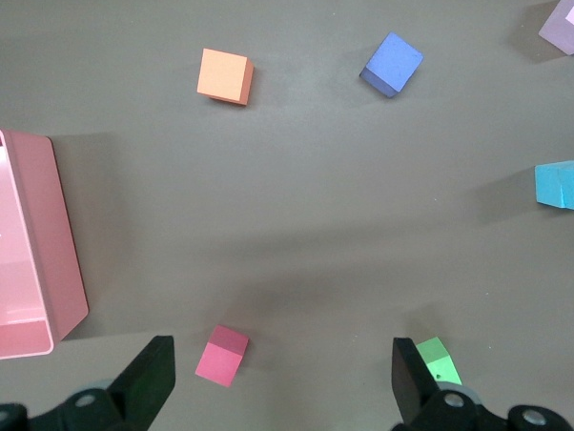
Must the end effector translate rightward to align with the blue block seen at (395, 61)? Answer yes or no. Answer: Yes.
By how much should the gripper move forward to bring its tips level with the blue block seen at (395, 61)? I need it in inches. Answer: 14.0 in.
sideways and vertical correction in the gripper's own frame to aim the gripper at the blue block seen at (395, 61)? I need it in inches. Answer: 5.0 in right, 9.0 in up.
